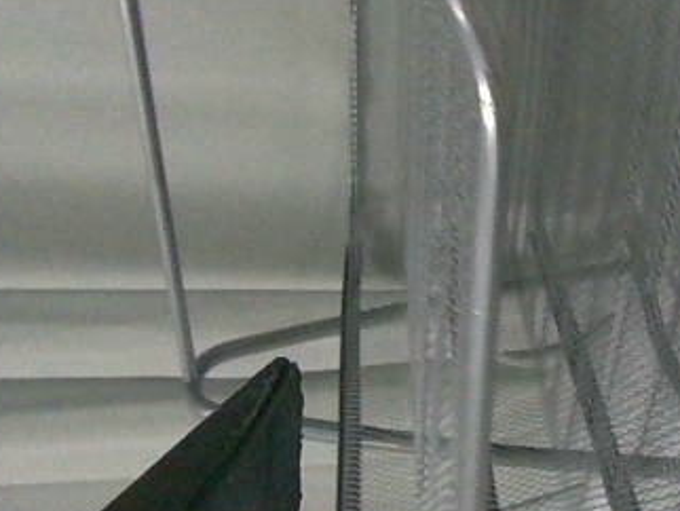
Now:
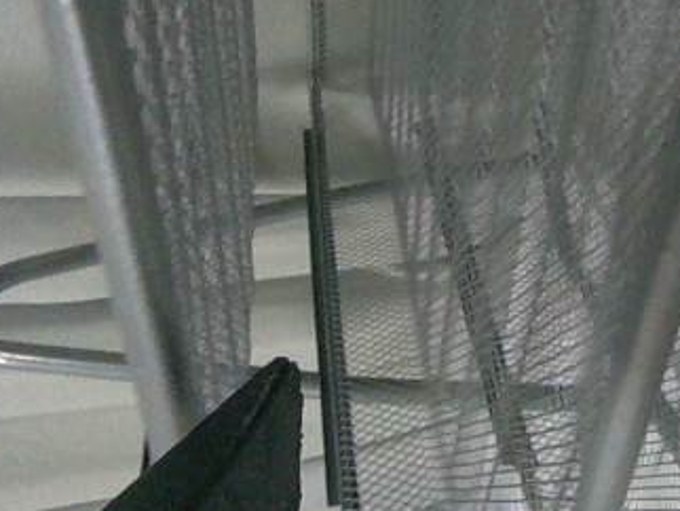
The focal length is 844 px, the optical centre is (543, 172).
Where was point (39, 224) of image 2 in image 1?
[250, 309]
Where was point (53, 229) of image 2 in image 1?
[260, 313]
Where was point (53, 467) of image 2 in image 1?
out of view
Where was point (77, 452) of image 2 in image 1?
hidden
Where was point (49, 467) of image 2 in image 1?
out of view
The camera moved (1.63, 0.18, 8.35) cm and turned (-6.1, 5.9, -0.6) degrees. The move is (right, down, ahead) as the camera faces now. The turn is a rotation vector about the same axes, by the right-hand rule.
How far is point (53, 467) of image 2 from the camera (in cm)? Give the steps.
In image 1: out of view, so can't triangulate
Depth ~ 50.9 cm
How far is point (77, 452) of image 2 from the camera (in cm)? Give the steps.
In image 1: hidden, so can't triangulate
Depth ~ 51.0 cm
